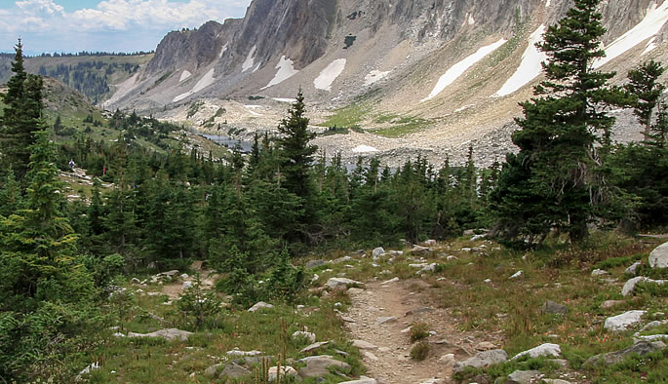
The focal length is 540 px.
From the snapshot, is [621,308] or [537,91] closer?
[621,308]

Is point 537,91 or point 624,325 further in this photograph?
point 537,91

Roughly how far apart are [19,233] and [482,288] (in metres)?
16.0

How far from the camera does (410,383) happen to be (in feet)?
45.7

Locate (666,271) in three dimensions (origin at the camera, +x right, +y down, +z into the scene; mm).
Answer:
(9294, 2176, 17842)

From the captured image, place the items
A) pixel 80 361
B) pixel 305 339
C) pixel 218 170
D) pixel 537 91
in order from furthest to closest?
1. pixel 218 170
2. pixel 537 91
3. pixel 305 339
4. pixel 80 361

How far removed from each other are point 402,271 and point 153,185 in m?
20.4

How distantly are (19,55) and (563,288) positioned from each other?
103ft

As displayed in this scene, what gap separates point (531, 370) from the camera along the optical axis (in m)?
13.1

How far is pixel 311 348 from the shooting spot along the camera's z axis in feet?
50.2

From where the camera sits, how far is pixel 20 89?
27304mm

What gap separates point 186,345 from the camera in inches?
624

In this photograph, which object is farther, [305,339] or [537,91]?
[537,91]

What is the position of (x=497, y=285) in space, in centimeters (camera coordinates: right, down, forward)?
(581, 336, 2183)

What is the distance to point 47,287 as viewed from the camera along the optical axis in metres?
14.1

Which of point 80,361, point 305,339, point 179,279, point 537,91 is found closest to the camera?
point 80,361

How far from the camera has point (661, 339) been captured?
508 inches

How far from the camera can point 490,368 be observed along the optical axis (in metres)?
13.6

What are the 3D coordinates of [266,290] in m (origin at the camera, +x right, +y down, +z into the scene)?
(-2.86, 3.97, 21.99)

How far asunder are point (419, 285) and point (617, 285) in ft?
25.0

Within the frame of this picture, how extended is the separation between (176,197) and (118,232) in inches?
195

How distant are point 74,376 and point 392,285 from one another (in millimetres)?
15271

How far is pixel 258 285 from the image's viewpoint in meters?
22.0
